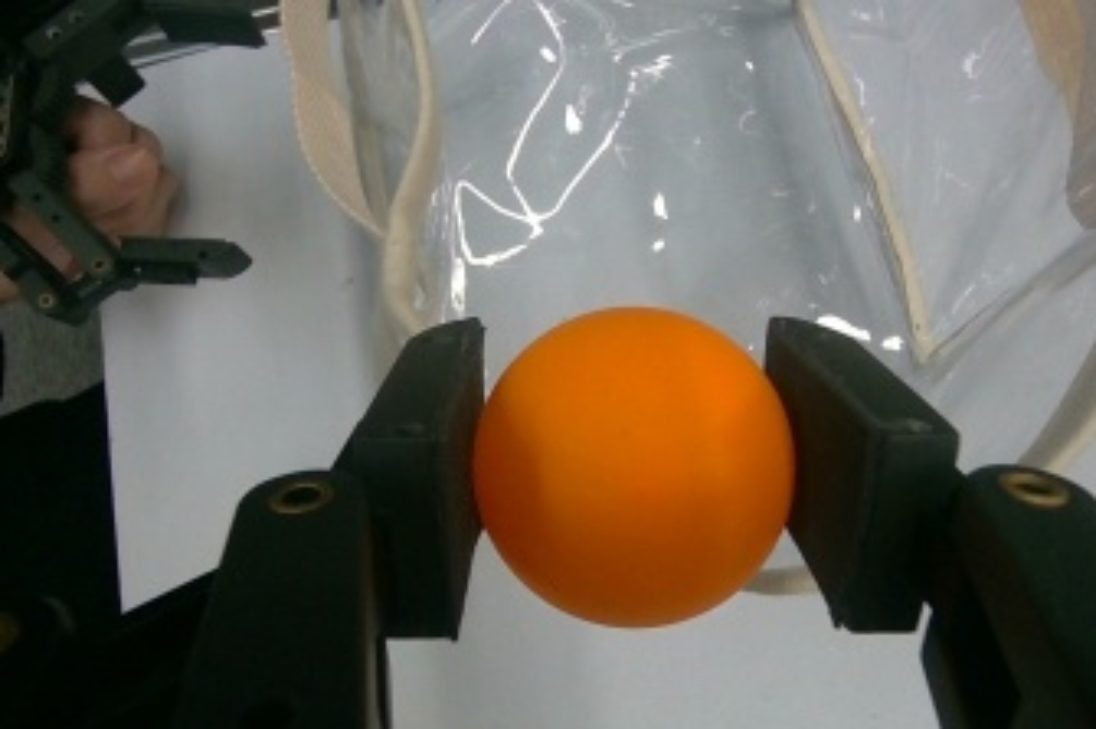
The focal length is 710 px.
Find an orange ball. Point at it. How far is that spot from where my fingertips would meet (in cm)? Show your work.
Where the fingertips would meet: at (630, 433), depth ≈ 11.2 cm
Orange ball: at (636, 436), depth ≈ 8.8 cm
Ahead = object depth - fingertip depth = 8.8 - 11.2 = -2.4 cm
Right of the fingertips ≈ -0.1 cm
Down from the fingertips ≈ -0.1 cm
Total distance = √(ahead² + right² + down²) = √((-2.4)² + (-0.1)² + (-0.1)²) = 2.4 cm
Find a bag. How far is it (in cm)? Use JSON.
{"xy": [884, 171], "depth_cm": 34.1}
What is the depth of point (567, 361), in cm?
9.6
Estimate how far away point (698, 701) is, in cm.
31.0
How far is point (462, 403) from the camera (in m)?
0.092
